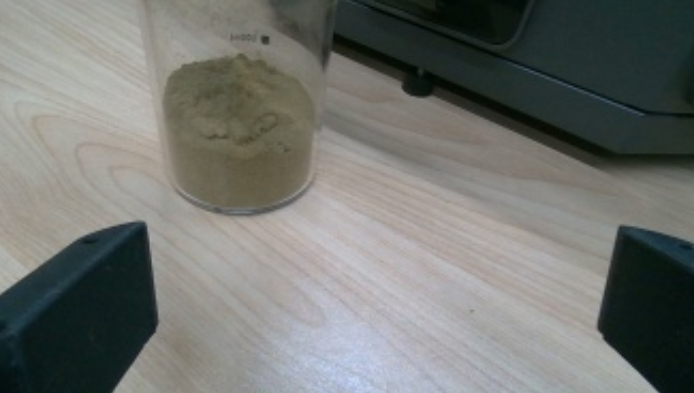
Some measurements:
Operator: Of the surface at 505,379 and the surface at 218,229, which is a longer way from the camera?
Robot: the surface at 218,229
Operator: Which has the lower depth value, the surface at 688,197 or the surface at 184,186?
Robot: the surface at 184,186
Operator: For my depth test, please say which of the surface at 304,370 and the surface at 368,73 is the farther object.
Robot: the surface at 368,73
